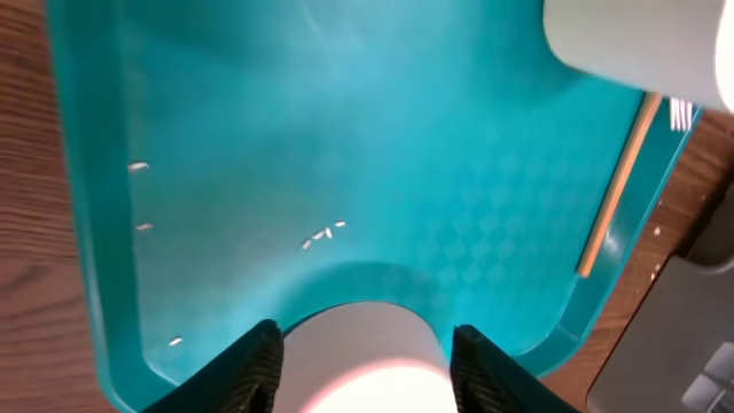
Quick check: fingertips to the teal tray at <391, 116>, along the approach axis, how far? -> 10.2 cm
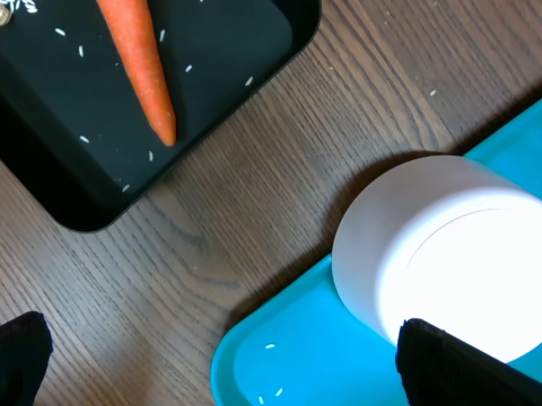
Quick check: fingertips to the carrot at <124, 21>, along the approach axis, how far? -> 15.5 cm
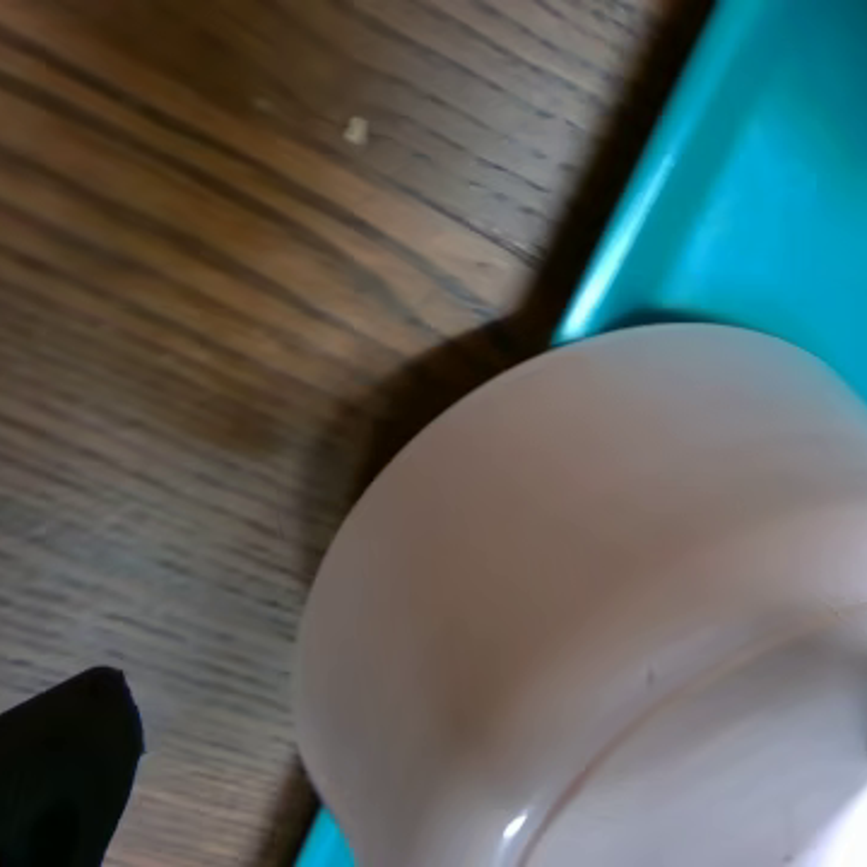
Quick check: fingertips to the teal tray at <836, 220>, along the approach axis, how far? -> 6.2 cm
